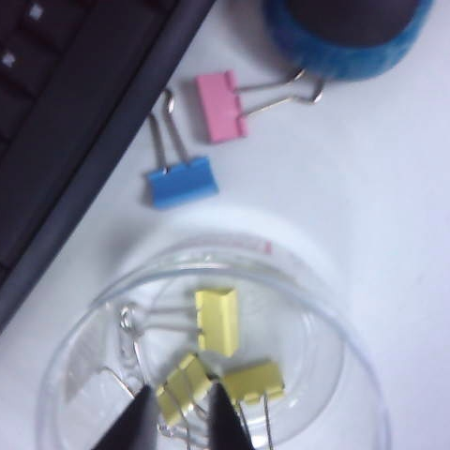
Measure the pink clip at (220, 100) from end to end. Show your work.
Actual size ≈ 2.5 cm
Opposite edges: (214, 73), (230, 139)
Size in pixels = sqrt((230 - 214)^2 + (139 - 73)^2) = 68 px
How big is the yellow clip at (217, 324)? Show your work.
Actual size ≈ 2.6 cm
Opposite edges: (216, 290), (218, 352)
Size in pixels = sqrt((218 - 216)^2 + (352 - 290)^2) = 62 px
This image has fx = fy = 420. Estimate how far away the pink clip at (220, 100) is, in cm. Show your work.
Depth = focal length * actual size / size in pixels = 420 * 2.5 / 68 = 15.4 cm
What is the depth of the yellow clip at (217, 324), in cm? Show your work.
Depth = focal length * actual size / size in pixels = 420 * 2.6 / 62 = 17.6 cm
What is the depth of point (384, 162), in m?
0.162
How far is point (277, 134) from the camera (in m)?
0.164
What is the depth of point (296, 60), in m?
0.151
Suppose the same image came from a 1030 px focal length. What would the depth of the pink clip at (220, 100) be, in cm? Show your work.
Depth = focal length * actual size / size in pixels = 1030 * 2.5 / 68 = 37.9 cm
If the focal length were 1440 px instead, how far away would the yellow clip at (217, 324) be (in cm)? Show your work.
Depth = focal length * actual size / size in pixels = 1440 * 2.6 / 62 = 60.4 cm
